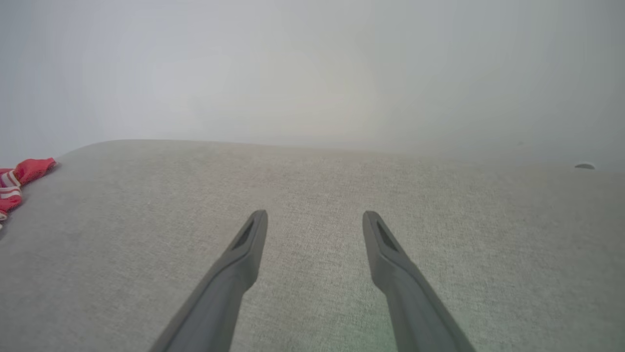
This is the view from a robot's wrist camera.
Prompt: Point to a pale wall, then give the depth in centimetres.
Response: 313,73, 43.9 cm

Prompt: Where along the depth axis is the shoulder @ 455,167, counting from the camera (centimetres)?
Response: I can't find the shoulder in this picture.

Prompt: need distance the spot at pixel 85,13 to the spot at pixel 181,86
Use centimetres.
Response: Roughly 23.9 cm

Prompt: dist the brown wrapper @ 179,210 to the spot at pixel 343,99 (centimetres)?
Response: I'd need a view that shows the brown wrapper, and this one doesn't.

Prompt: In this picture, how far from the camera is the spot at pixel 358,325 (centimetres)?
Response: Roughly 13.6 cm

